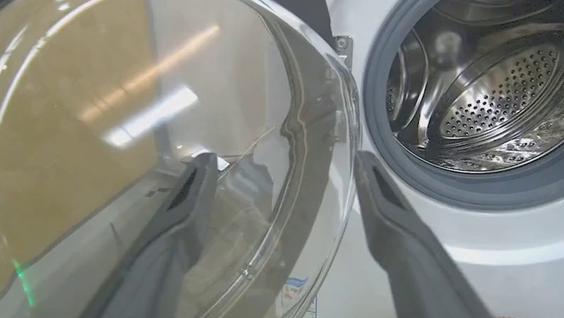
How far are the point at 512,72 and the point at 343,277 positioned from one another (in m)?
0.54

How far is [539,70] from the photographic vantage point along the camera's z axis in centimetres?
66.1

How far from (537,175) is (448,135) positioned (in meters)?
0.36

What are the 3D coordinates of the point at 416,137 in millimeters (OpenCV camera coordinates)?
(319, -49, 815)

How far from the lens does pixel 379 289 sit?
56.0 cm

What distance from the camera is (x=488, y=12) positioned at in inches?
25.71

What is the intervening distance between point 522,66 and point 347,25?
0.49 metres

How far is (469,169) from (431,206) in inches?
3.08

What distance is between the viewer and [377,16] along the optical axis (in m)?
0.40

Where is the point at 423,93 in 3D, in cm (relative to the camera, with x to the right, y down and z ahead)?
(32.2, -15.0, 77.9)

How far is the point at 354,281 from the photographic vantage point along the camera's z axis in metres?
0.57

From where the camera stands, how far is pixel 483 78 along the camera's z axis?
0.72 metres

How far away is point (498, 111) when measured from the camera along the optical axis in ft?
2.36

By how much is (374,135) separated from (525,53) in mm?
456

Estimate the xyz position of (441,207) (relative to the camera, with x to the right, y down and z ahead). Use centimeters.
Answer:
(22.6, 7.0, 48.9)

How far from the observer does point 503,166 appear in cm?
48.0

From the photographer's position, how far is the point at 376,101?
1.453 ft
